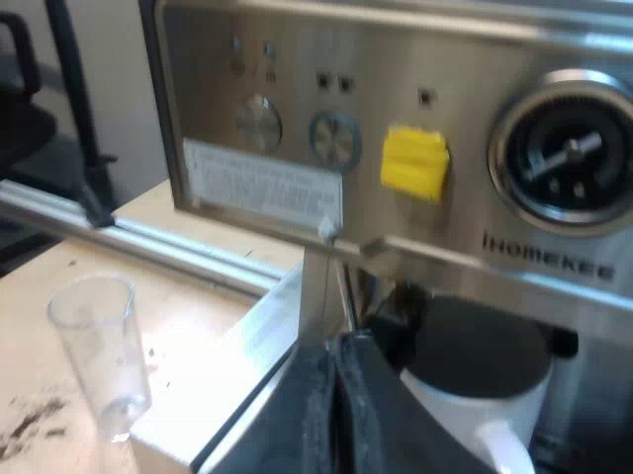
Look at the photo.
Which direction, right or left, would a robot push the white label to get it to the round pressure gauge?
Right.

For the plain yellow tag to end up at the round pressure gauge, does it shift right or left?
Right.

From what you can see, is the plain yellow tag too wide to fit between fingers opened to 4cm?
No.

